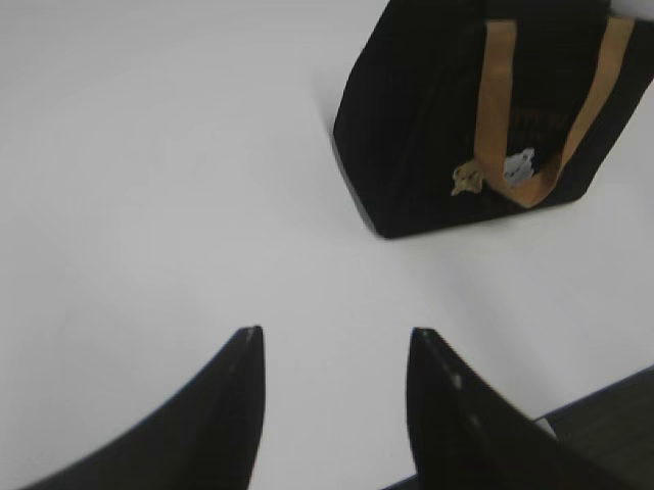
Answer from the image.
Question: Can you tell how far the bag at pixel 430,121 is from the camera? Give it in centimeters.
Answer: 29.1 cm

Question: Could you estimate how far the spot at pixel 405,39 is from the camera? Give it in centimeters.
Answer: 29.3 cm

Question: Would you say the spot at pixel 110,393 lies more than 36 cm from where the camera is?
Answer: no

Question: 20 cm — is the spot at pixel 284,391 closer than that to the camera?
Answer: no

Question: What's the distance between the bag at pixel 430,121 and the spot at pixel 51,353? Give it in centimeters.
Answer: 25.1 cm

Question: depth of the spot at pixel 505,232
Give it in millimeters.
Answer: 385 mm

